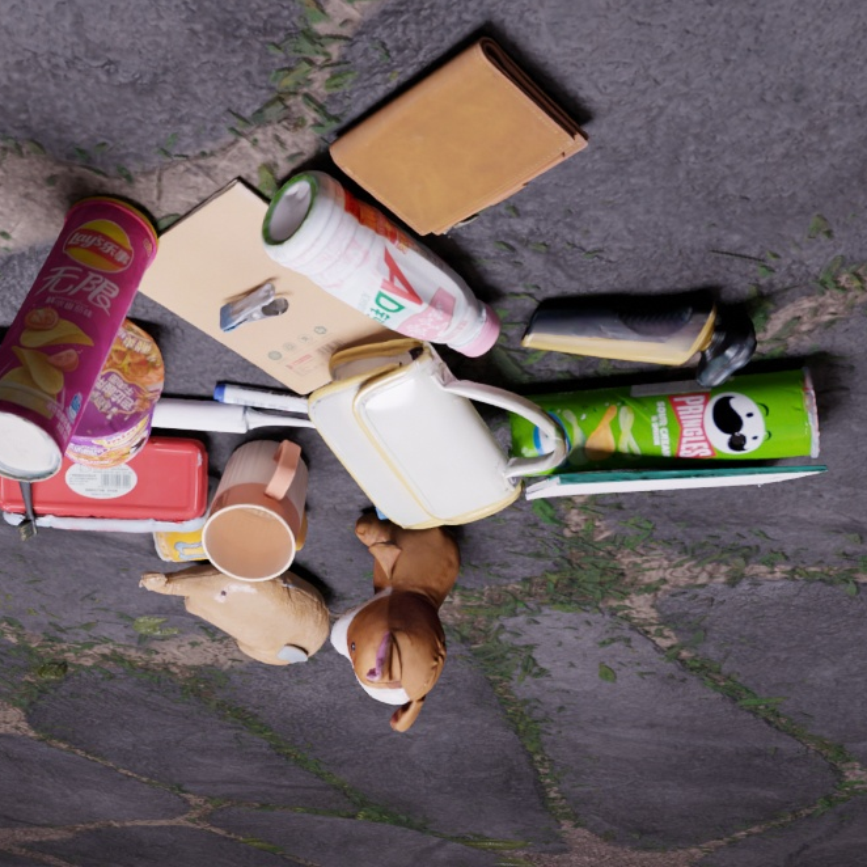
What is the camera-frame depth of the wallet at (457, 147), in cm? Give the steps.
Opposite edges: (375, 200), (539, 87)
True size parallel to the image plane ≈ 12.8 cm
Size in pixels = √((539 - 375)² + (200 - 87)²) = 199 px
Focal length ≈ 1200 px
Distance from the camera = focal length × true size / size in pixels = 1200 × 12.8 / 199 = 77.2 cm
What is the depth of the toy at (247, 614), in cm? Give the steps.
Opposite edges: (158, 572), (298, 663)
True size parallel to the image plane ≈ 18.0 cm
Size in pixels = √((298 - 158)² + (663 - 572)²) = 167 px
Distance from the camera = focal length × true size / size in pixels = 1200 × 18.0 / 167 = 129.3 cm
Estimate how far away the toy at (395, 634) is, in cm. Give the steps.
Opposite edges: (440, 527), (394, 730)
True size parallel to the image plane ≈ 20.0 cm
Size in pixels = √((440 - 394)² + (730 - 527)²) = 208 px
Distance from the camera = focal length × true size / size in pixels = 1200 × 20.0 / 208 = 115.4 cm
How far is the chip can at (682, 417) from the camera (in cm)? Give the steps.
Opposite edges: (511, 441), (817, 411)
True size parallel to the image plane ≈ 24.6 cm
Size in pixels = √((817 - 511)² + (441 - 411)²) = 307 px
Distance from the camera = focal length × true size / size in pixels = 1200 × 24.6 / 307 = 96.2 cm
